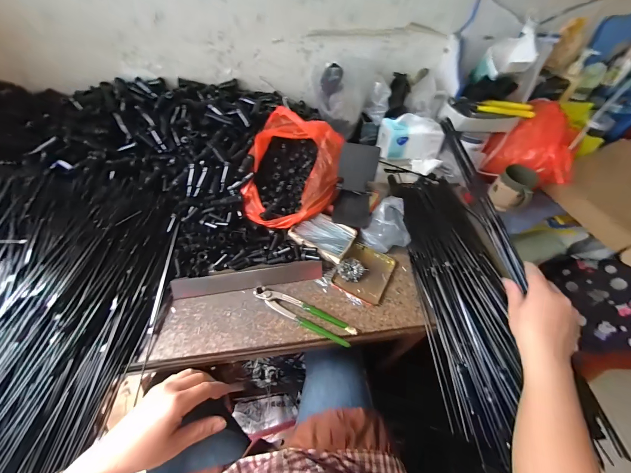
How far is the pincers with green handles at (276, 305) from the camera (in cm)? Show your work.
Edge pixels: (253, 292), (350, 344)
True span: about 20.3 cm
Apparent span = sqrt((350 - 253)^2 + (344 - 292)^2) = 110 px
Focal length: about 270 px
Depth = focal length * true span / apparent span = 270 * 20.3 / 110 = 49.8 cm
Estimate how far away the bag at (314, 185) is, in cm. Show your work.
Edge pixels: (289, 109), (265, 227)
True span: about 26.5 cm
Apparent span = sqrt((289 - 265)^2 + (227 - 109)^2) = 120 px
Depth = focal length * true span / apparent span = 270 * 26.5 / 120 = 59.6 cm
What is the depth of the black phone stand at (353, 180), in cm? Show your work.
Edge pixels: (361, 143), (348, 226)
True span: about 17.5 cm
Apparent span = sqrt((361 - 348)^2 + (226 - 143)^2) = 84 px
Depth = focal length * true span / apparent span = 270 * 17.5 / 84 = 56.2 cm
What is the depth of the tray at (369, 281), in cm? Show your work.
Edge pixels: (341, 261), (389, 283)
True span: about 10.9 cm
Apparent span = sqrt((389 - 341)^2 + (283 - 261)^2) = 53 px
Depth = focal length * true span / apparent span = 270 * 10.9 / 53 = 55.5 cm
